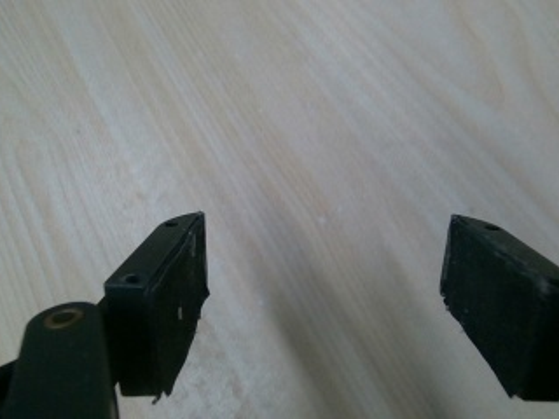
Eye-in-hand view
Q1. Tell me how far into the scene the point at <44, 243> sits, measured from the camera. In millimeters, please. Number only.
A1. 148

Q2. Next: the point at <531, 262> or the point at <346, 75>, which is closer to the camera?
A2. point at <531, 262>

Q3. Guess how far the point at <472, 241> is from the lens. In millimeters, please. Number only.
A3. 80

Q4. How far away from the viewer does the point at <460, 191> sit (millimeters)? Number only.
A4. 131

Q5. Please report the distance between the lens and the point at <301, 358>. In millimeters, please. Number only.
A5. 128

